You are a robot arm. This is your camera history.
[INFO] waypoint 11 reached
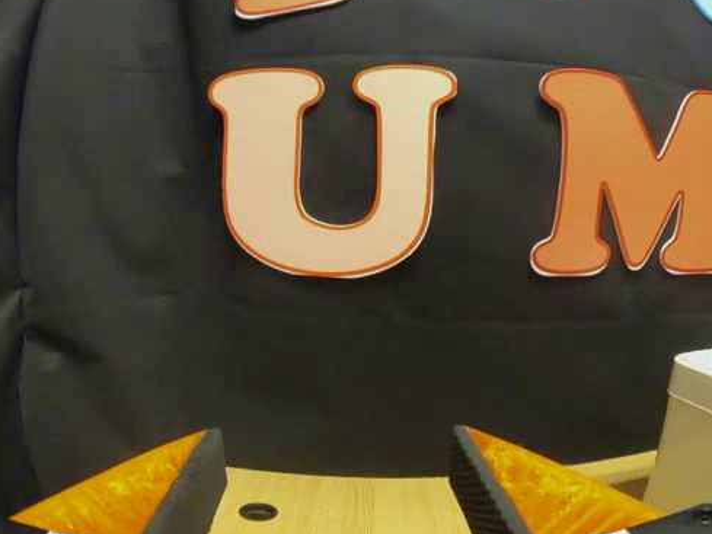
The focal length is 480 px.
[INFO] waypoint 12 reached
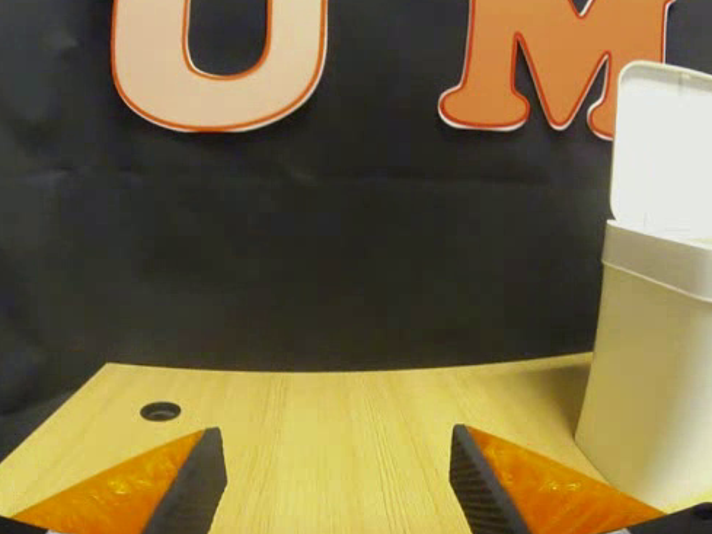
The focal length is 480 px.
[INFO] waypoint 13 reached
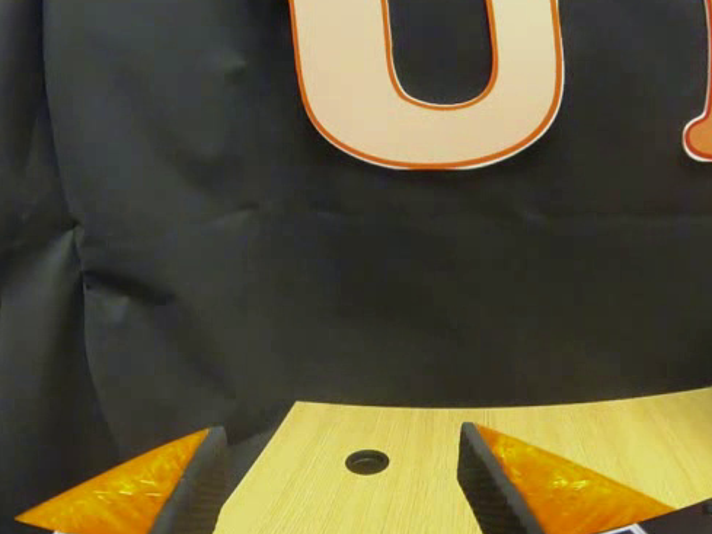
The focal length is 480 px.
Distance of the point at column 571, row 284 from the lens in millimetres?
504
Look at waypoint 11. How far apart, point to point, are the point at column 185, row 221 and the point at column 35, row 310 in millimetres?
269
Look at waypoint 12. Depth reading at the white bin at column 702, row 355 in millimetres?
287
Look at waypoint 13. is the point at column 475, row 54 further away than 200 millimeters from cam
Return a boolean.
true
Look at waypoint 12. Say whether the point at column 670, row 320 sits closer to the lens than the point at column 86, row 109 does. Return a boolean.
true
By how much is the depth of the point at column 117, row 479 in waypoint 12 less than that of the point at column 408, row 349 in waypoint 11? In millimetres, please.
524
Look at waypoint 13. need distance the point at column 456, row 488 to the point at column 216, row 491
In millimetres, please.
486
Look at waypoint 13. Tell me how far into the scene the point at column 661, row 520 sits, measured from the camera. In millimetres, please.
70
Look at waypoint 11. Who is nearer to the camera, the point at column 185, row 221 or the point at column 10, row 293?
point at column 10, row 293
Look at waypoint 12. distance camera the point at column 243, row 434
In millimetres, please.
491
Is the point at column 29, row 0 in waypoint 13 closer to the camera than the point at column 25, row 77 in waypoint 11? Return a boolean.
true
